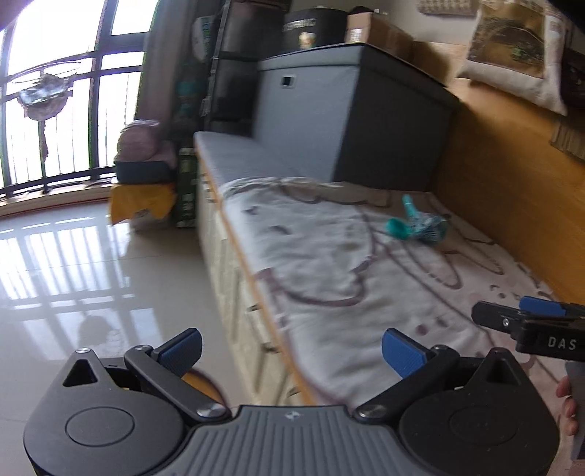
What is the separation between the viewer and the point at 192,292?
3.397 ft

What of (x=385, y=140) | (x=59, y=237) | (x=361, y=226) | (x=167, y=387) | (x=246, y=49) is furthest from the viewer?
(x=59, y=237)

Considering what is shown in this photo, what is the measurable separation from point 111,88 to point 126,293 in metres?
1.366

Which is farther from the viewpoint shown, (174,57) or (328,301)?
(174,57)

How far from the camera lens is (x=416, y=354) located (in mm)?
101

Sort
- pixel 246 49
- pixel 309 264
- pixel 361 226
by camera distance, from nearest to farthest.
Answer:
pixel 309 264 → pixel 361 226 → pixel 246 49

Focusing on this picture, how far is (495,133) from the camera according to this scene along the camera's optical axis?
0.498 metres

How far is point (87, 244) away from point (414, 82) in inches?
60.59

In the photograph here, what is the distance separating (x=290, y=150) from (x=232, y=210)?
1.311 feet

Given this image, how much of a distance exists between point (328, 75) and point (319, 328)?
0.583 m

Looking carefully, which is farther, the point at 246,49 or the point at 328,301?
the point at 246,49

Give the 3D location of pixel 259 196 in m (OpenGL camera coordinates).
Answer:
(-0.059, 0.127, -0.477)

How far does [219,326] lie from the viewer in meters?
0.921

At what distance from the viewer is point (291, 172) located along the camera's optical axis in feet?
2.347

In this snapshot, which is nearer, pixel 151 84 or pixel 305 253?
pixel 305 253

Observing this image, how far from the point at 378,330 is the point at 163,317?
2.772 ft

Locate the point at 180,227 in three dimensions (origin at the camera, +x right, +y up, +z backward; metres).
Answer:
(-0.608, 0.213, -1.382)

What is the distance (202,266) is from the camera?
1.172 metres

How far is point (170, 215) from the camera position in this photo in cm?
133.0

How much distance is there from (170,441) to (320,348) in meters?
0.208

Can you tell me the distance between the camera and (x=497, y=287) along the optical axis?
1.356 feet

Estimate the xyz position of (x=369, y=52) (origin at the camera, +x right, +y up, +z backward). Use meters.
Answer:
(0.155, 0.431, -0.409)

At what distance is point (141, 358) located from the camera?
3.27 inches
